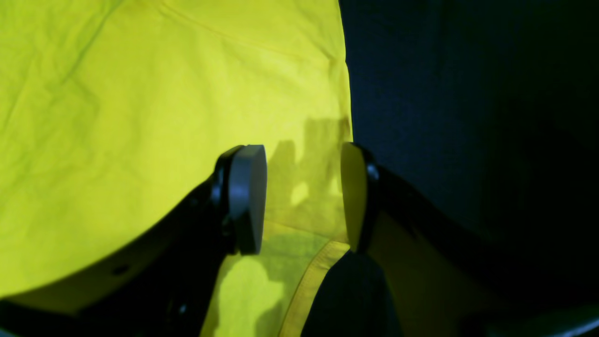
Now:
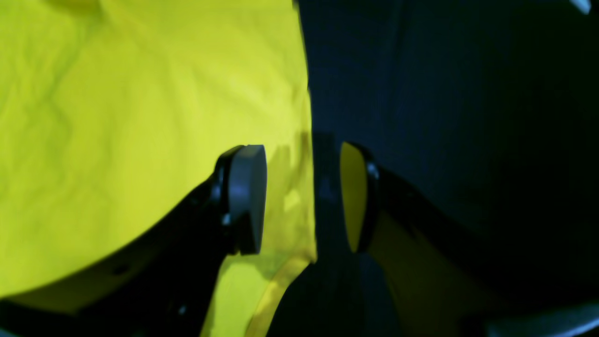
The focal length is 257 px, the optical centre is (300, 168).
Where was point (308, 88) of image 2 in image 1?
[346, 59]
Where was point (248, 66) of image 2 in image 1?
[279, 37]
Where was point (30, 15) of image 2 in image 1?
out of view
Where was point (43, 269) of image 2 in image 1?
[73, 254]
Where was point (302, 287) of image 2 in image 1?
[343, 272]
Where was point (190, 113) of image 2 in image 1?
[220, 88]
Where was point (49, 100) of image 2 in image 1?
[74, 76]
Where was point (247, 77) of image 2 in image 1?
[278, 48]
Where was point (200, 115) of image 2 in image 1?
[230, 90]
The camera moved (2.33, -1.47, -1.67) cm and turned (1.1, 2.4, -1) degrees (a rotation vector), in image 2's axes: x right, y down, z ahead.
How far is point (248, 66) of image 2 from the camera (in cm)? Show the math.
In image 1: (279, 37)
Lens distortion: small
Corrected for the turn = (279, 37) rotated by (-1.1, -2.4, 1) degrees = (271, 42)
Disparity in y = 42 - 66 = -24 px
Pixels from centre = 42 - 168 = -126 px
Depth = (focal length · move down - pixels from centre · move ahead) / disparity = (257 · (-1.47) - (-126) · (-1.67)) / (-24) = (-377.79 - 210.42) / (-24) = -588.21 / (-24) = 24.5 cm
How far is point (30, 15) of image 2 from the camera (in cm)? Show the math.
In image 1: out of view, so can't triangulate
Depth ≈ 20.2 cm
